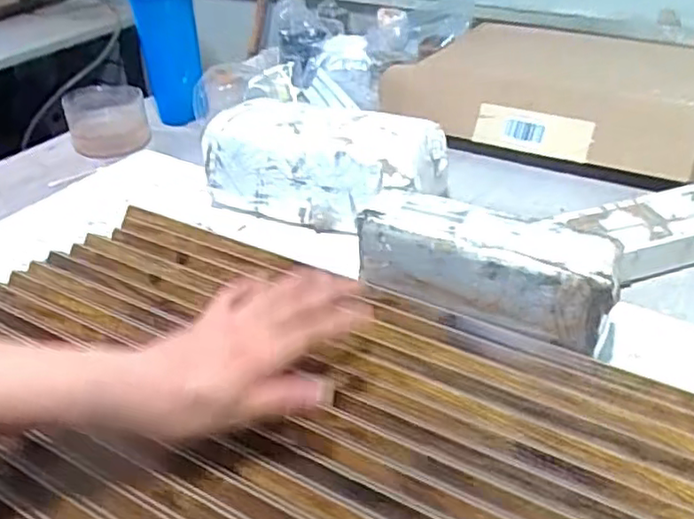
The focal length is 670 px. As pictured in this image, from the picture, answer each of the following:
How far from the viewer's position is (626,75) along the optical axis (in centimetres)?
89.7

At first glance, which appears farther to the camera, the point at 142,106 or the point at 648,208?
the point at 142,106

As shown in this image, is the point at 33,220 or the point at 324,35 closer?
the point at 33,220

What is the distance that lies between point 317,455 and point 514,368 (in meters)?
0.161

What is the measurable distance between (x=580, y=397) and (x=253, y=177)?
426 mm

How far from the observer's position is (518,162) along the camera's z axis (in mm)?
880

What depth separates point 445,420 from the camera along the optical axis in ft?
1.487

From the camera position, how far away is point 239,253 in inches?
25.07

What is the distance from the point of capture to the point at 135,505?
1.324 ft

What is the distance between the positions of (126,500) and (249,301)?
5.60 inches

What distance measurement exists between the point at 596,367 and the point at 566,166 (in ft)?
1.397

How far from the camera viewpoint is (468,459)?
424 mm

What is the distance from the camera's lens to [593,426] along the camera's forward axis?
444mm

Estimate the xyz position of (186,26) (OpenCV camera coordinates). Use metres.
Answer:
(-0.245, -0.357, 1.023)

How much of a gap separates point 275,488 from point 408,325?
17.8cm

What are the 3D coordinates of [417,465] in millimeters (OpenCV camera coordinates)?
(44, 129, 420)

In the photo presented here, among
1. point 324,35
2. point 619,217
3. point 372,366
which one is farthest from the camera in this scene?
point 324,35

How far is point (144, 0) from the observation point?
1000 millimetres

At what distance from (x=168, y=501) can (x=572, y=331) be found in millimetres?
308

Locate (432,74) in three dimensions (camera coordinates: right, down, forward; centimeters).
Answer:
(12.0, -25.8, 93.0)

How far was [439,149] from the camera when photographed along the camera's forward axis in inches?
28.39

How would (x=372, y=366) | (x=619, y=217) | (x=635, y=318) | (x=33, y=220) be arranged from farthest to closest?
1. (x=33, y=220)
2. (x=619, y=217)
3. (x=635, y=318)
4. (x=372, y=366)
